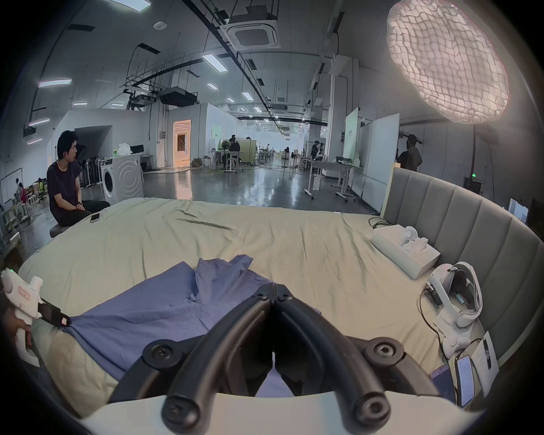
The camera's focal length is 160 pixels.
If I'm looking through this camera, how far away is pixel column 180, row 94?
4.55 m

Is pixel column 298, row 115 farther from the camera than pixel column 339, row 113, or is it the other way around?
pixel column 298, row 115

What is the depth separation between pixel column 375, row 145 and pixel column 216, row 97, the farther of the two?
3.46 m

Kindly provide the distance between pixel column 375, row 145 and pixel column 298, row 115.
5.14 m

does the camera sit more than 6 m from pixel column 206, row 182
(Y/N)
N

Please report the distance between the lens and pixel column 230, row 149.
5.92 m

